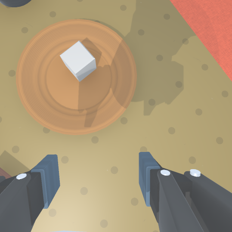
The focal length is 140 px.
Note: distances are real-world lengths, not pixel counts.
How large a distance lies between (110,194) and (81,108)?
0.116 meters

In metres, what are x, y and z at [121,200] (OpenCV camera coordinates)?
(0.007, 0.107, 0.177)

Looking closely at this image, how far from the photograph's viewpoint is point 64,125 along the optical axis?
0.551ft

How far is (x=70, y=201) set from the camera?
0.172 m

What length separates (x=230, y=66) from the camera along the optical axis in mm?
1218

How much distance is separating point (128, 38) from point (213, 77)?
131 mm

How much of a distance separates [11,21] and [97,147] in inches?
8.53

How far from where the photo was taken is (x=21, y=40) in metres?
0.189

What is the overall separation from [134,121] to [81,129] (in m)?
0.071

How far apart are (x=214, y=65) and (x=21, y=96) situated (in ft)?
0.863

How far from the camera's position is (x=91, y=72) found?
7.39 inches

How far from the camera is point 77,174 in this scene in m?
0.176

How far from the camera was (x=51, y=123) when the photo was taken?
16.6 cm

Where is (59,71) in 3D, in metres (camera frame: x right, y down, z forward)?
(-0.077, -0.060, 0.184)

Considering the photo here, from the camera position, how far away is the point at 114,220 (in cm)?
17.4

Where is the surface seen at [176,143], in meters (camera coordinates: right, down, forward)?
(0.080, 0.037, 0.191)

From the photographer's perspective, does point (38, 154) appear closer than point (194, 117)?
Yes

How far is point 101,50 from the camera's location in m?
0.189

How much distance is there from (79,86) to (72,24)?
0.082 m
